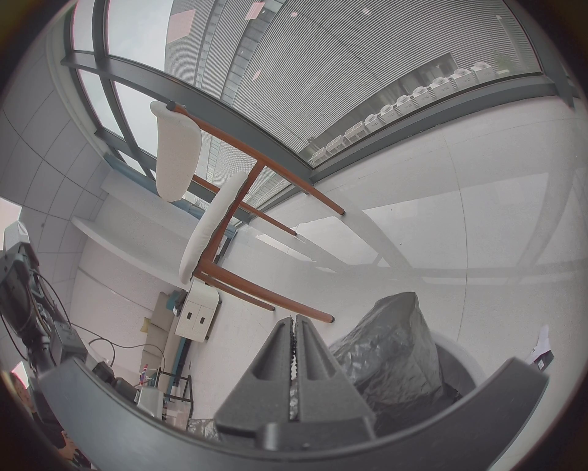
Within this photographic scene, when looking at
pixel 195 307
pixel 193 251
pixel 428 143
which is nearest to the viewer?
pixel 193 251

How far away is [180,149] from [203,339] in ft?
6.34

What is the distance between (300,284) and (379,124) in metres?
0.77

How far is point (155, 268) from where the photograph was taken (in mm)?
2254

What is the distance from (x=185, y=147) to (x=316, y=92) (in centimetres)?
56.1

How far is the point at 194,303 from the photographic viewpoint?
1457 millimetres

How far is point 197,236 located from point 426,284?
1.608 ft

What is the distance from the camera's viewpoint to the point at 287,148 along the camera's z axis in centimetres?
89.7

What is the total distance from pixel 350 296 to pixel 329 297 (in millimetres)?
81

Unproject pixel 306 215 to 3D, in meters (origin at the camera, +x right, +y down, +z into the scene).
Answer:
(0.069, -0.115, 0.896)

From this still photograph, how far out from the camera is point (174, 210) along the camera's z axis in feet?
8.29

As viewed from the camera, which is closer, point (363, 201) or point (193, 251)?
point (193, 251)

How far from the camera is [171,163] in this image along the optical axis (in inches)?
17.89

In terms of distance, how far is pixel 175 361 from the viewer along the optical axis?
2169 millimetres

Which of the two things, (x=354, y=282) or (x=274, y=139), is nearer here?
(x=354, y=282)

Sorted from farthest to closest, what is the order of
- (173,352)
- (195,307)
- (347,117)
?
(173,352)
(195,307)
(347,117)

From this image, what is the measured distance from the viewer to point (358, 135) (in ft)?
2.11

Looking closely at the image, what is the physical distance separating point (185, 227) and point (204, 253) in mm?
2948

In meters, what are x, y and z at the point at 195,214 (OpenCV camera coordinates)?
(-1.836, -0.395, 2.648)

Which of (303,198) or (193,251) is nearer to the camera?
(193,251)

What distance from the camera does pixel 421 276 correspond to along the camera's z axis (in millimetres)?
289

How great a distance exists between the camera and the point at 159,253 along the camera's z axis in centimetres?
232.1

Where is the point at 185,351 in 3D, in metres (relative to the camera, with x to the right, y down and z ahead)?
(-2.109, 2.231, 2.295)
